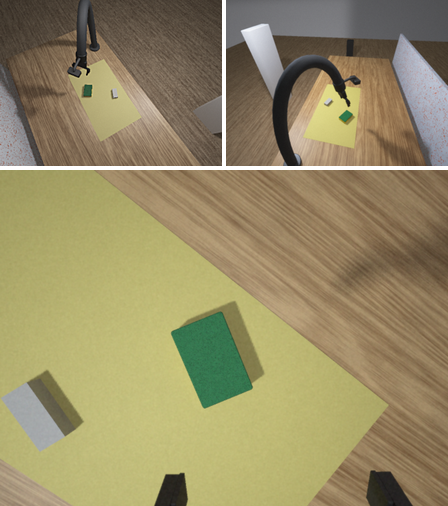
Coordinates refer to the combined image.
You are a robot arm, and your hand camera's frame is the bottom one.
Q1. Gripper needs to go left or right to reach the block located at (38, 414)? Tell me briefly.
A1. I'm going with left.

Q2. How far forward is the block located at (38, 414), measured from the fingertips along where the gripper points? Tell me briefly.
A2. Roughly 6.3 inches ahead of the tips.

